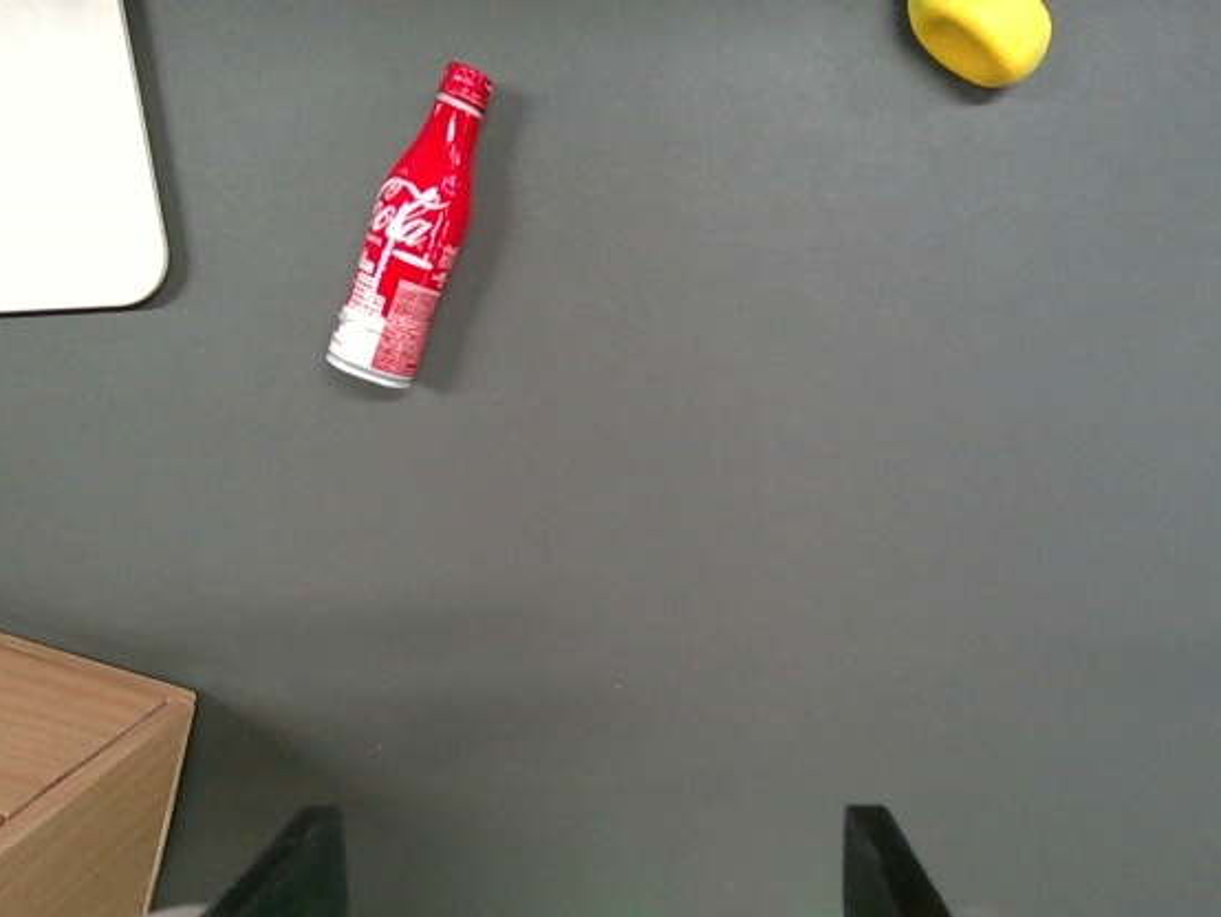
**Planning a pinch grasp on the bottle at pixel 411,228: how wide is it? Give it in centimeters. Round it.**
I'd put it at 5 cm.

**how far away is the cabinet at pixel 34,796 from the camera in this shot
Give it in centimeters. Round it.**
I'd estimate 45 cm.

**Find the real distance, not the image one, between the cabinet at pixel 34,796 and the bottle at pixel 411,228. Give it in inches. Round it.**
About 15 in.

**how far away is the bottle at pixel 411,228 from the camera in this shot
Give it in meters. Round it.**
It's roughly 0.48 m from the lens.

